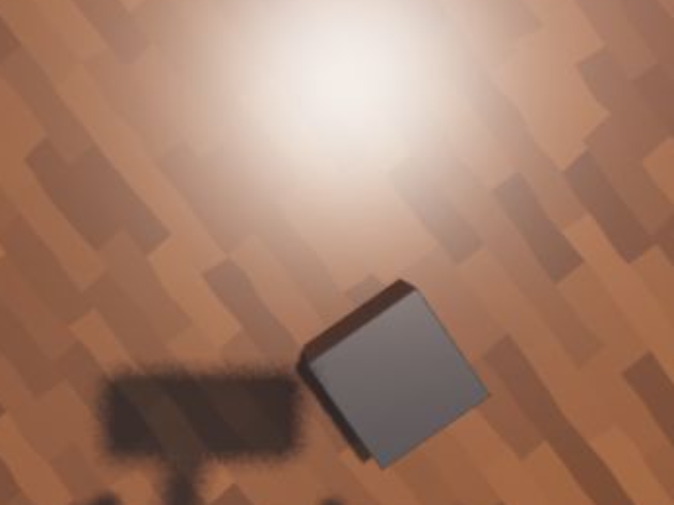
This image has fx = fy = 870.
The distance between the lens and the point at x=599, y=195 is 36.4 centimetres.
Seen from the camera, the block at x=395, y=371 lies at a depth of 31.3 centimetres.
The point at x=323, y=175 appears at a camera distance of 35.7 centimetres.
